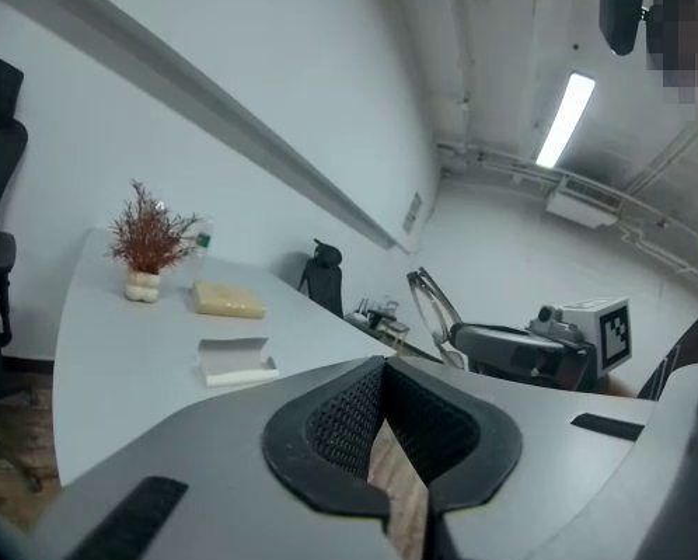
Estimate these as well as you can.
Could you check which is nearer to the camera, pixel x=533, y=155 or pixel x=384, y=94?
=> Pixel x=384, y=94.
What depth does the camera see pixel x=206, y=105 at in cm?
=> Approx. 71 cm.
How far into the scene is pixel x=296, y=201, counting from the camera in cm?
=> Approx. 141 cm.
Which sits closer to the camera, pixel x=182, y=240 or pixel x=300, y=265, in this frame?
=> Pixel x=182, y=240.
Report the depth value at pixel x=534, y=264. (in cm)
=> Approx. 242 cm.
